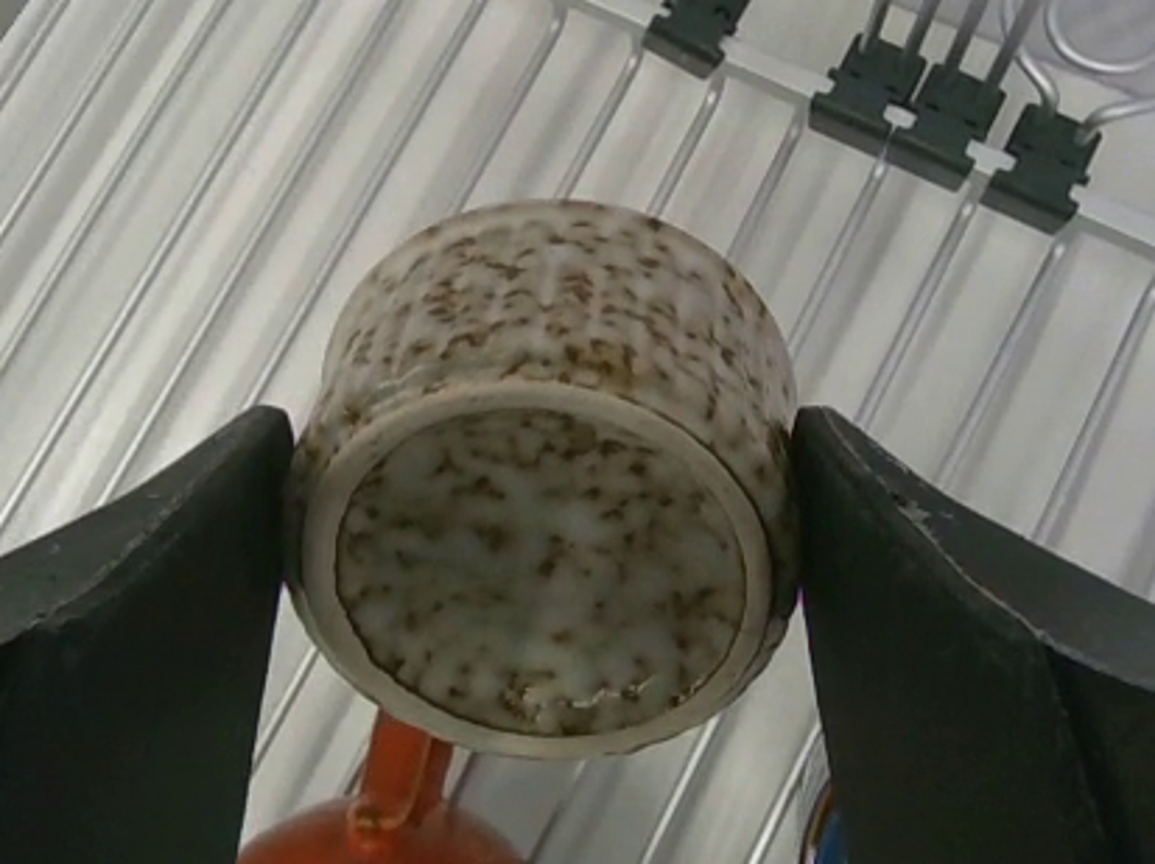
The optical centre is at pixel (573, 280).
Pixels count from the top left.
(1) Camera-frame coordinates of the beige speckled cup (x forward, y left, z up), in cm?
Solution: (13.5, 0.3, -3.0)
